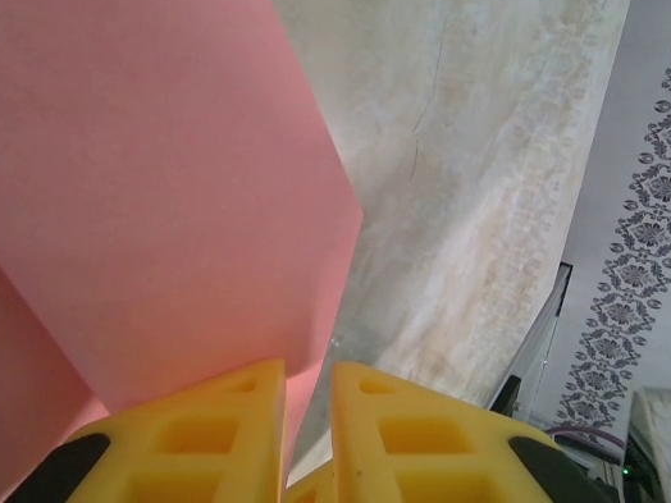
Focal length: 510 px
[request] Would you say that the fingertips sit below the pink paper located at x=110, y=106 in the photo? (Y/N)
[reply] Y
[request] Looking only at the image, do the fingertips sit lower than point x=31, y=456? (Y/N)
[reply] N
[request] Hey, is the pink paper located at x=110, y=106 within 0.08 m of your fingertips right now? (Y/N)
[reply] Y
